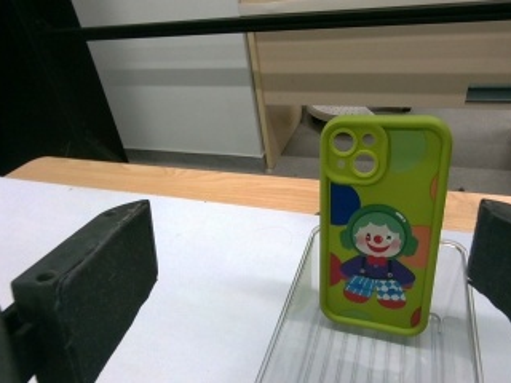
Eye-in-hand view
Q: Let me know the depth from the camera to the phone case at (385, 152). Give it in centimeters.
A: 20.3 centimeters
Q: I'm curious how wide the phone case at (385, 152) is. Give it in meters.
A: 0.074 meters
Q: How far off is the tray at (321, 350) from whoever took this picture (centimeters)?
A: 24.8 centimeters
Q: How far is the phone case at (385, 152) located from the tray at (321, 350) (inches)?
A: 5.8 inches
